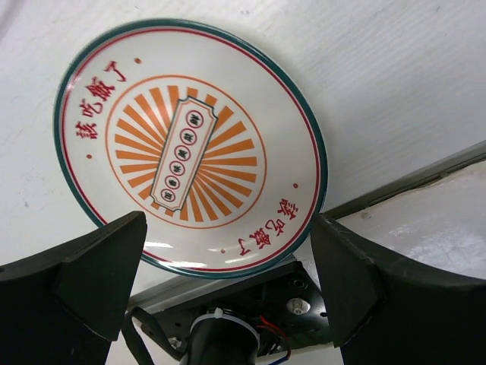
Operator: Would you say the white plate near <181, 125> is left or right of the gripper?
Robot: left
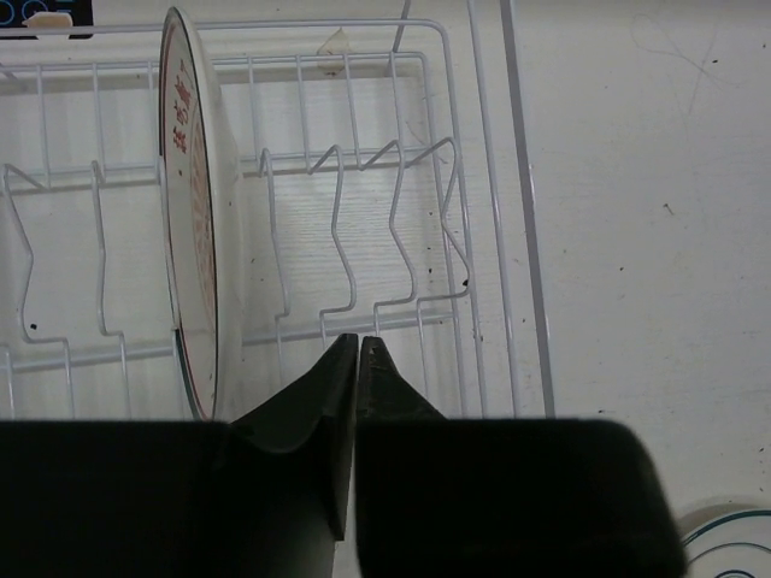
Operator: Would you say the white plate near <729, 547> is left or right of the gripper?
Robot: right
